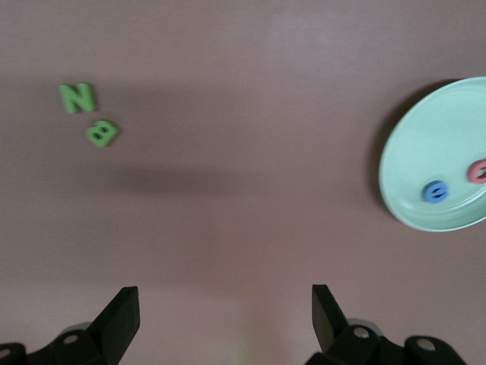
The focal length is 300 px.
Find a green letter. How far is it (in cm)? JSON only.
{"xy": [80, 98], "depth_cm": 33.1}
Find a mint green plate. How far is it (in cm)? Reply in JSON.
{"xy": [437, 140], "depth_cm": 37.3}
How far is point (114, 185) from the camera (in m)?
0.380
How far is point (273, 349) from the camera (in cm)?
50.2
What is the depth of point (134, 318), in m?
0.144
